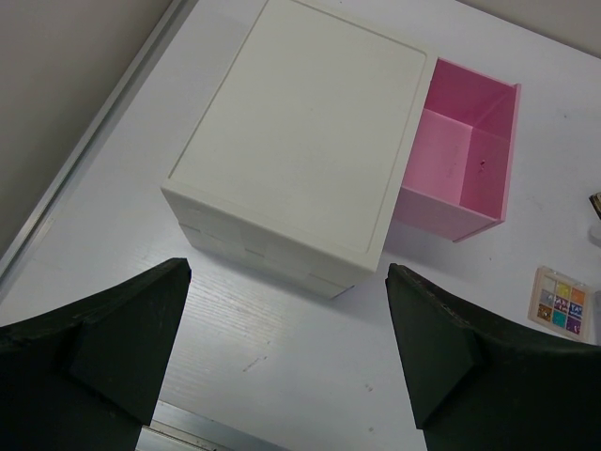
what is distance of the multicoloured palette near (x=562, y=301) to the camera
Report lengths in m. 0.454 m
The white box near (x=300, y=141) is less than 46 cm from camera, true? yes
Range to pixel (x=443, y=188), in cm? 38.4 cm
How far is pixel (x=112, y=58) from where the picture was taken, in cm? 49.4 cm
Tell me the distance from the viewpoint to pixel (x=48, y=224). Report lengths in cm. 40.9 cm
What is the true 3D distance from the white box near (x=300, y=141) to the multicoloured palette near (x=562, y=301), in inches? 15.6 in
